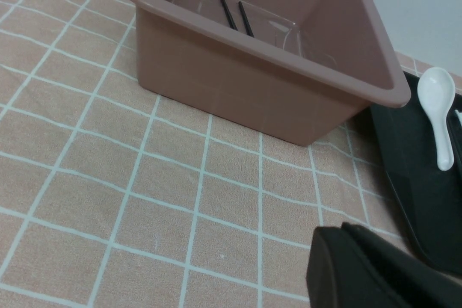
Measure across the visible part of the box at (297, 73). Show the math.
True size ≈ 20.9 cm
Edge pixels: (137, 73), (403, 73)
Size in pixels = 403 − 137 = 266 px
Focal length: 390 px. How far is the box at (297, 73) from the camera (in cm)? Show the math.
Depth = focal length × true size ÷ size in pixels = 390 × 20.9 ÷ 266 = 30.6 cm
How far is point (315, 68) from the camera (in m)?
0.259
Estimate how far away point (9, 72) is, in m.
0.283
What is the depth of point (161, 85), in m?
0.312
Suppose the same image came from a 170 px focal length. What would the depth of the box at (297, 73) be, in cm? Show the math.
Depth = focal length × true size ÷ size in pixels = 170 × 20.9 ÷ 266 = 13.4 cm
